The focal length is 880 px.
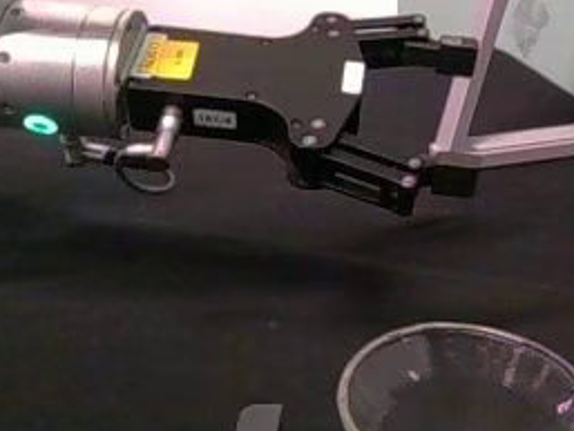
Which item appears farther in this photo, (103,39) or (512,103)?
(512,103)

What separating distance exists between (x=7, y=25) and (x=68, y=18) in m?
0.02

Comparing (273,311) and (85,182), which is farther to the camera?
(85,182)

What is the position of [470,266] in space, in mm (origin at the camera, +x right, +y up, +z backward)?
(100, -28, -472)

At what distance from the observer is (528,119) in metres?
0.67

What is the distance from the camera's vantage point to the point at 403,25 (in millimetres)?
398

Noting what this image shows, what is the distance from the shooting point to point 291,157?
35.6cm

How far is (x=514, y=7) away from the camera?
31.23 inches

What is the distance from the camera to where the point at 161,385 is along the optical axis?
39.7 centimetres

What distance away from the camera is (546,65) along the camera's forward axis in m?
0.76

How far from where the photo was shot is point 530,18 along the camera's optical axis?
2.530ft

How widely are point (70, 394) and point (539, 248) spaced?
0.841 feet

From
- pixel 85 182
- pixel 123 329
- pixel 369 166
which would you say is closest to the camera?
pixel 369 166

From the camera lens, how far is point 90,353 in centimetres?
42.1

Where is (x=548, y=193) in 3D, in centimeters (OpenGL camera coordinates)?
(16.8, 1.4, -55.1)

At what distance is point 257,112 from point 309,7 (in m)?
0.77

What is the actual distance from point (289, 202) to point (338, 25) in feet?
0.59

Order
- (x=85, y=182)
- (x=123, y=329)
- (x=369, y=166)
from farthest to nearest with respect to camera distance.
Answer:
(x=85, y=182) → (x=123, y=329) → (x=369, y=166)

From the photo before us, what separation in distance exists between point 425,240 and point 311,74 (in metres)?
0.17

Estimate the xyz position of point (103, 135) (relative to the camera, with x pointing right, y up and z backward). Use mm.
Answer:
(-76, 35, -384)

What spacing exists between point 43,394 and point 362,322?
146 millimetres

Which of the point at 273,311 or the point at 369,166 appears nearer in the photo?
the point at 369,166

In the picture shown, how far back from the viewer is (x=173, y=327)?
0.44 metres
